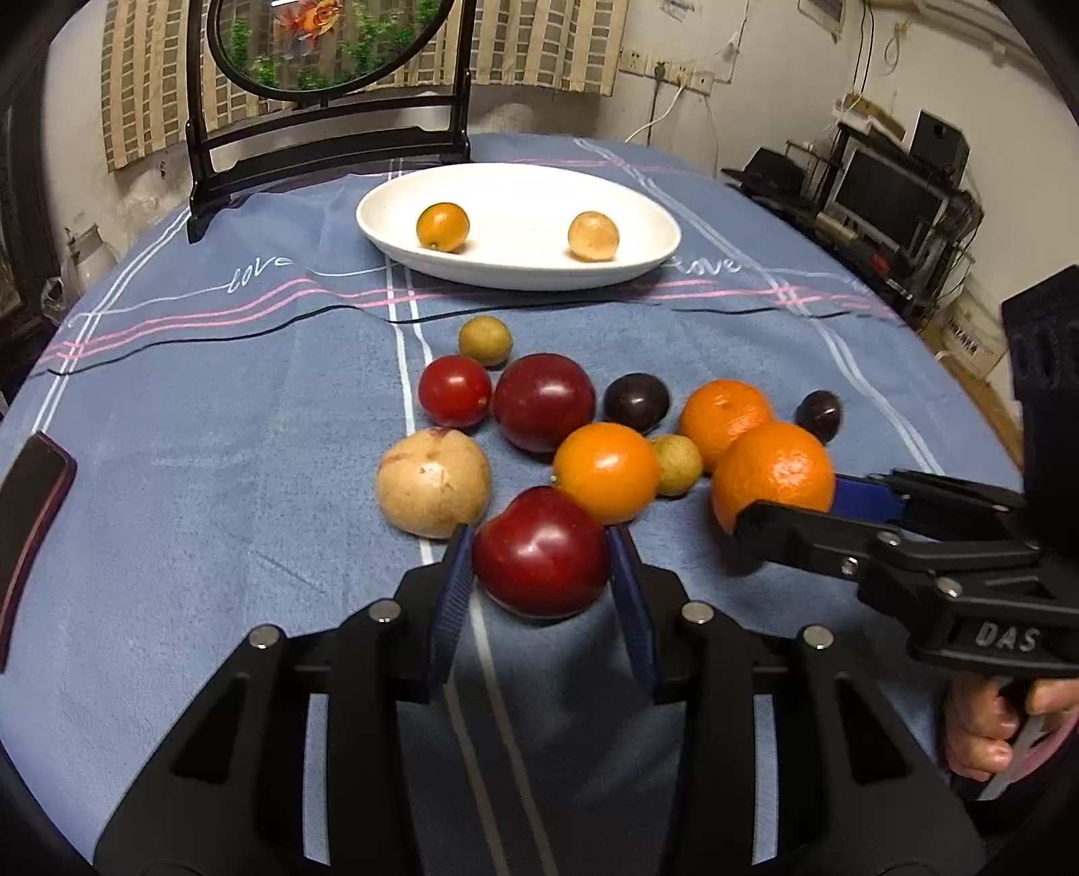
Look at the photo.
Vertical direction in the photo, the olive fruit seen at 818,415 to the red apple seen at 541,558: down.
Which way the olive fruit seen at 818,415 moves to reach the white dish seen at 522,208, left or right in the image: left.
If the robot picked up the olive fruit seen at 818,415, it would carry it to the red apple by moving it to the left in the frame.
